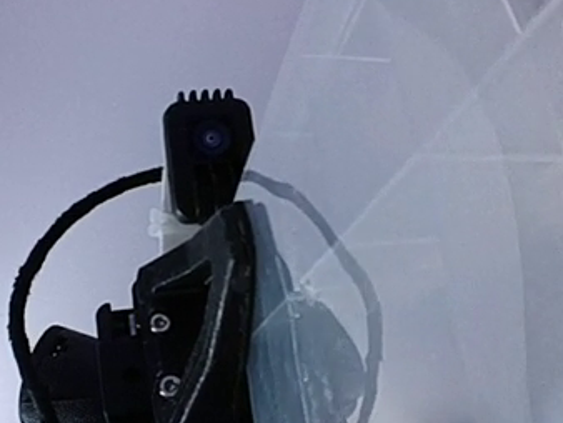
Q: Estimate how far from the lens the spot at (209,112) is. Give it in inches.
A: 9.0in from the camera.
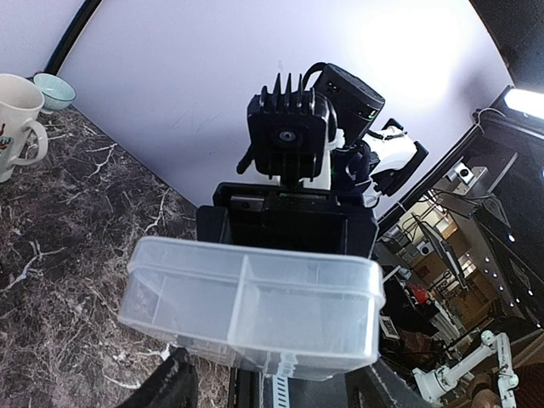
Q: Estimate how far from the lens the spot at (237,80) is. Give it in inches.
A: 25.8in from the camera.
